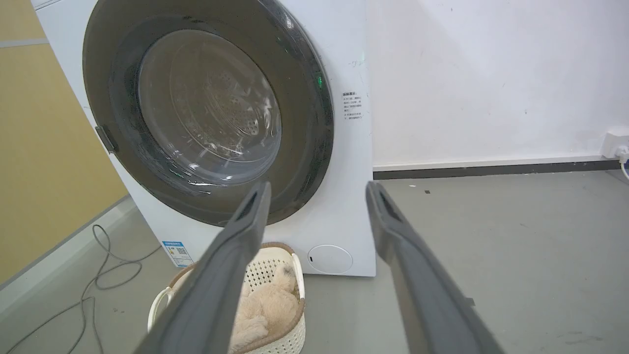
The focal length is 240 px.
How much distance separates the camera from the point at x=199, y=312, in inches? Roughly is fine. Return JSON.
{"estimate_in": 2}
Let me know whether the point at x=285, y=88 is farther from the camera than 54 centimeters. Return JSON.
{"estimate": false}
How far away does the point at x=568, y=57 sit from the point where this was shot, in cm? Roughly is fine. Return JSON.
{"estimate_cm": 72}
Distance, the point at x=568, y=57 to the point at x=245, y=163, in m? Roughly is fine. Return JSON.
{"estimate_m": 1.05}
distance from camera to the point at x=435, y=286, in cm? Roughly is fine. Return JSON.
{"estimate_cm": 7}
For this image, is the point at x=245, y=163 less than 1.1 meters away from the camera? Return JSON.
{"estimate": true}
